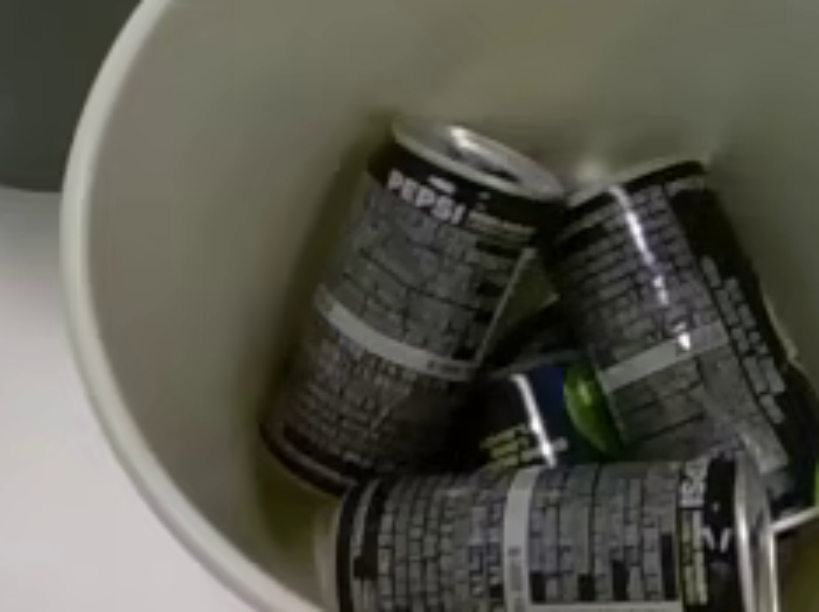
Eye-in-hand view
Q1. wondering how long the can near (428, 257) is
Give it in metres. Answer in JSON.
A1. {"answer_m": 0.107}

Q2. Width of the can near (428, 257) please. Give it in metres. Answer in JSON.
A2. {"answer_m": 0.051}

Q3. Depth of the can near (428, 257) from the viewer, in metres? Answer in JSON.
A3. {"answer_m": 0.369}

